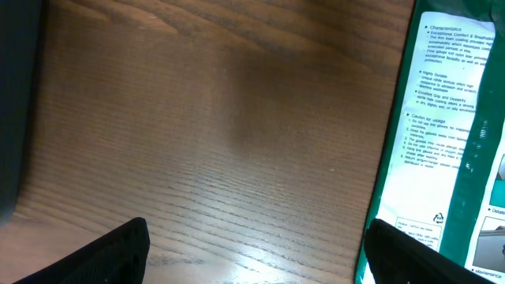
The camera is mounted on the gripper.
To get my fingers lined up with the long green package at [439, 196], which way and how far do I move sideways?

right 13.9 cm

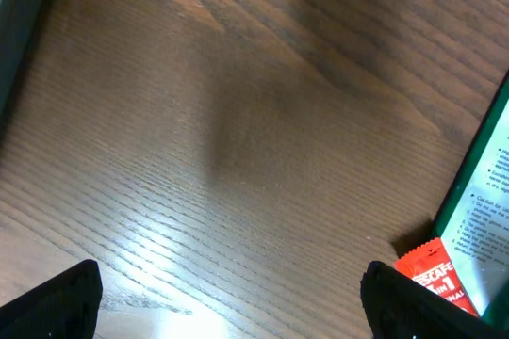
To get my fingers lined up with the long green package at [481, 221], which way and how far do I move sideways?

right 16.3 cm

